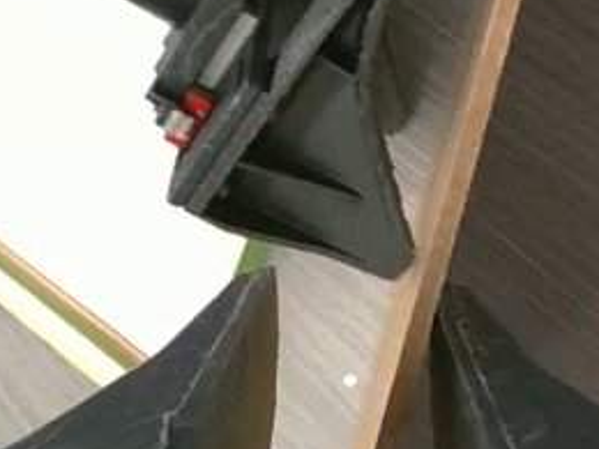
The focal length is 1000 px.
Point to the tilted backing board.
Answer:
(457, 162)

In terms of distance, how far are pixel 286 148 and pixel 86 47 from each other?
0.249m

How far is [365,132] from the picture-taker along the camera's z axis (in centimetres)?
30.0

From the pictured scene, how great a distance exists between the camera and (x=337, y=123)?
0.298 m

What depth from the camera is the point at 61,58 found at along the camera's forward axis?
532 mm

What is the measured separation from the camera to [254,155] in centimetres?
30.1

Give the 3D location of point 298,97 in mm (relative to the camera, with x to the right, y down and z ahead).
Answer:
(0, -37, 293)

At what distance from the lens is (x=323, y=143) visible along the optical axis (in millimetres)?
303

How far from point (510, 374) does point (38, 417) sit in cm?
47.5

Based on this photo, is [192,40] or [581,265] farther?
[581,265]

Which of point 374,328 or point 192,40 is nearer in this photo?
point 192,40

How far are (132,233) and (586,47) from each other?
241 millimetres

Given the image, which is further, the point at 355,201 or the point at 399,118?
the point at 399,118

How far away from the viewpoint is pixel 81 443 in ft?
0.285

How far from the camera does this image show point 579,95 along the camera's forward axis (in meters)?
0.369

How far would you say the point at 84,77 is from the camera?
20.51 inches

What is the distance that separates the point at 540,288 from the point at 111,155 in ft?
0.770

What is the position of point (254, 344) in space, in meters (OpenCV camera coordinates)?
(-0.005, 0.014, 0.121)
